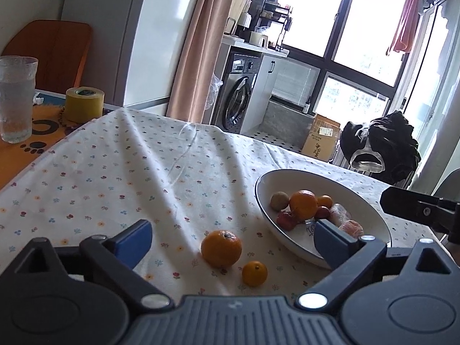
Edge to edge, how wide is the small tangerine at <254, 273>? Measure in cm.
2.5 cm
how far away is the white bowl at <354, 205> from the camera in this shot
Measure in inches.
15.5 in
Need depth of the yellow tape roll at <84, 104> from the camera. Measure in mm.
435 mm
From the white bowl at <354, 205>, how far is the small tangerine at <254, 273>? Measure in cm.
23.6 cm
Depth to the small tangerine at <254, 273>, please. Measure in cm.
23.8 cm
